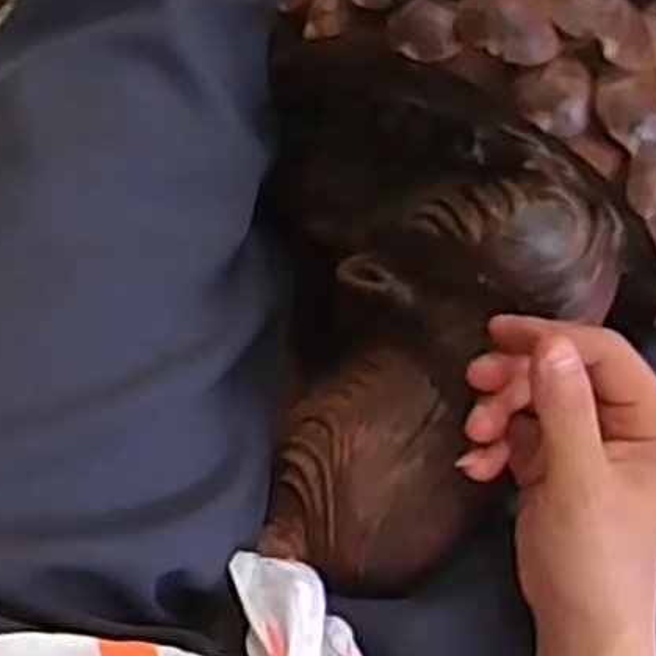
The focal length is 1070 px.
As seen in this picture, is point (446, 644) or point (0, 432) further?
point (446, 644)

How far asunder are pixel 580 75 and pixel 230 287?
168 mm

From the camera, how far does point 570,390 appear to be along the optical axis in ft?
1.254

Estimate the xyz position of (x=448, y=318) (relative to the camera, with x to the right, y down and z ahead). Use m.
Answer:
(0.050, -0.004, 0.452)

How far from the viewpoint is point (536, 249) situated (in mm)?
397

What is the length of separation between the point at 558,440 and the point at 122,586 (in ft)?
0.539

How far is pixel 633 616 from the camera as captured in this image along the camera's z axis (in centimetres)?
39.6

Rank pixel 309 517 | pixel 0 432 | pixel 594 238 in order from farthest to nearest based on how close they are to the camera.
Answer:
pixel 309 517
pixel 594 238
pixel 0 432

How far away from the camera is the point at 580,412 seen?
0.384m

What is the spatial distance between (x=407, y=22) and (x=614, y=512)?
0.190 metres

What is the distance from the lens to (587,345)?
0.393m

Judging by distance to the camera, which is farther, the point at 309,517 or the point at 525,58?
the point at 309,517

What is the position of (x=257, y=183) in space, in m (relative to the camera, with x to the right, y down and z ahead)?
(-0.030, -0.061, 0.455)

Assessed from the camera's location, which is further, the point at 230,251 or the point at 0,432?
the point at 230,251

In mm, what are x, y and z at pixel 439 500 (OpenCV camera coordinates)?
(45, 71, 448)

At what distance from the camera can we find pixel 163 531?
15.82 inches

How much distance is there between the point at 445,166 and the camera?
43.6 cm

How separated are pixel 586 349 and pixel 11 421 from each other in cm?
20.7

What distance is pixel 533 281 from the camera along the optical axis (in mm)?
408

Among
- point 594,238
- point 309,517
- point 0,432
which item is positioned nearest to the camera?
point 0,432

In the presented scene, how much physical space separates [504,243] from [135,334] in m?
0.142

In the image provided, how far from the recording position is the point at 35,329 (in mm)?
388

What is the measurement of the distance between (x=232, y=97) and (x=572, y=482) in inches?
8.11
